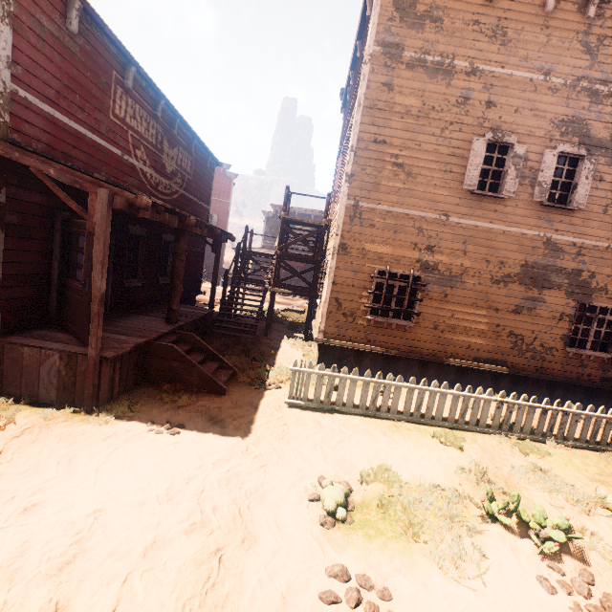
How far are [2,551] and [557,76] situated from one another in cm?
1377

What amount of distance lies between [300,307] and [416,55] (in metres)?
16.8

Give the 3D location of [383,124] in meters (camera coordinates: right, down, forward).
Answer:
(2.13, -4.96, 8.38)

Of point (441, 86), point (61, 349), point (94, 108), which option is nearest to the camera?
point (61, 349)

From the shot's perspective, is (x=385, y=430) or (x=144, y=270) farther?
(x=144, y=270)

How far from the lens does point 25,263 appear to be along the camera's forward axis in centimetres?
552

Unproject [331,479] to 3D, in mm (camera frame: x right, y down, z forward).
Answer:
(368, 2519, 4441)

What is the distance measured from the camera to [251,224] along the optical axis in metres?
78.5

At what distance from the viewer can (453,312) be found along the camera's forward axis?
9.02 meters

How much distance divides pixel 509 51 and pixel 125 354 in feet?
39.1

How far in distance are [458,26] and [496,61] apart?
1374mm

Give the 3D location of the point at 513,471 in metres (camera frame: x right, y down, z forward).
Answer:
(3.50, 2.80, 5.16)

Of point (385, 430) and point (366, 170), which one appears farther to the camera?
point (366, 170)

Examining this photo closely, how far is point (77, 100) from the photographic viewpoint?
608 cm

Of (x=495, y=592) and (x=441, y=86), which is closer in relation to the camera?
(x=495, y=592)

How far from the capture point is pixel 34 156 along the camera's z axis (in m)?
4.71

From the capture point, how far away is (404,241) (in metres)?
8.77

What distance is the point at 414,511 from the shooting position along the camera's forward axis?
3.93 m

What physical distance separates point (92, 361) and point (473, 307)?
9.36 metres

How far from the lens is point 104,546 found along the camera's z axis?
9.70 feet

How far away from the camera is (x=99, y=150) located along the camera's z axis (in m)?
6.89

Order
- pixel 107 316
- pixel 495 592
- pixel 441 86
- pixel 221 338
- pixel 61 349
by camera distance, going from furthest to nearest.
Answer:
pixel 221 338 > pixel 441 86 > pixel 107 316 > pixel 61 349 > pixel 495 592

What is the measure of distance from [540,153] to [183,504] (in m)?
11.4
